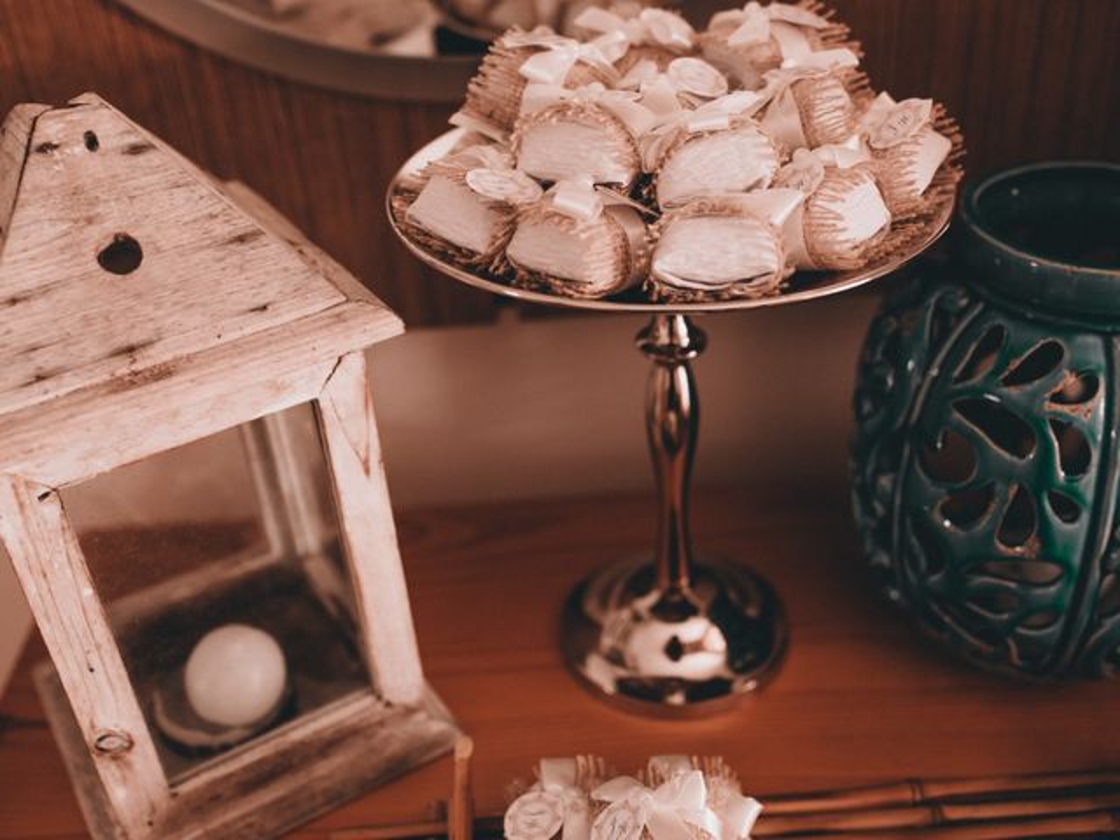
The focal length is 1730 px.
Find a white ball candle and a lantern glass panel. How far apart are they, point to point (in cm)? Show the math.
White ball candle: pixel (235, 676), depth: about 79.2 cm
Lantern glass panel: pixel (219, 580), depth: about 77.9 cm
Offset across the image: about 4.6 cm
Depth offset = 79.2 - 77.9 = 1.3 cm
Total distance = sqrt(offset across the image^2 + depth offset^2) = sqrt(4.6^2 + 1.3^2) = 4.8 cm
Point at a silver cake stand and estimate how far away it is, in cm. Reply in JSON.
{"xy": [667, 592], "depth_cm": 87.4}
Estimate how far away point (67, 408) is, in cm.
67.0
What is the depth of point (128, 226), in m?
0.70
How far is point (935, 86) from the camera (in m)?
0.87
